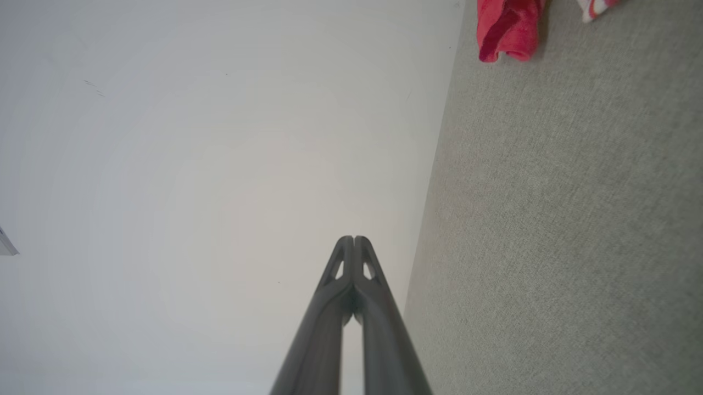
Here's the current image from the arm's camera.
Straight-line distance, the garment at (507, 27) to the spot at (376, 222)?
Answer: That's roughly 49.7 cm.
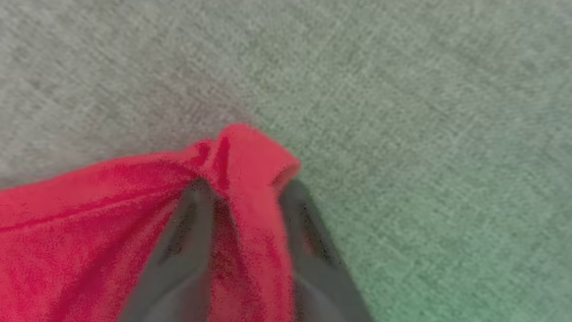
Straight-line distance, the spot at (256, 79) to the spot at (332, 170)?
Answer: That's roughly 2.5 cm.
